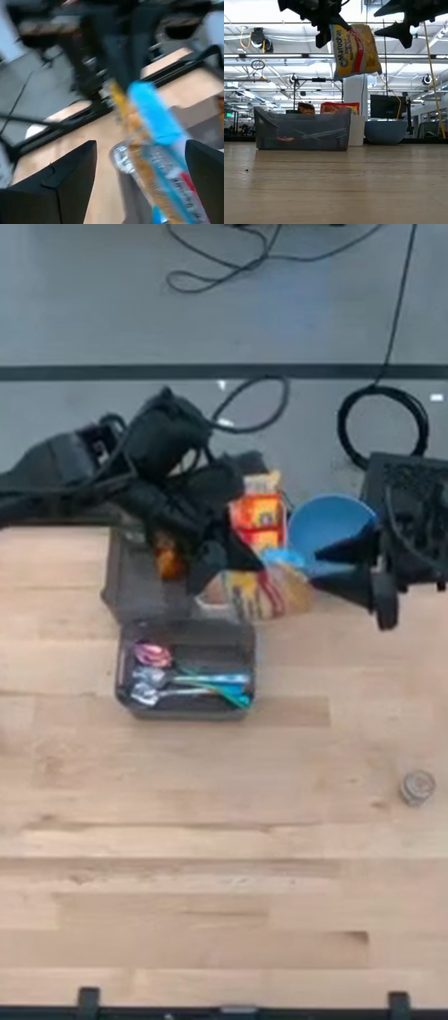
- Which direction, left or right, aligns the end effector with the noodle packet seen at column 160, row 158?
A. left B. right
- B.
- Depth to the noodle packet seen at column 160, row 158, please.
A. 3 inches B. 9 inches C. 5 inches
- C.
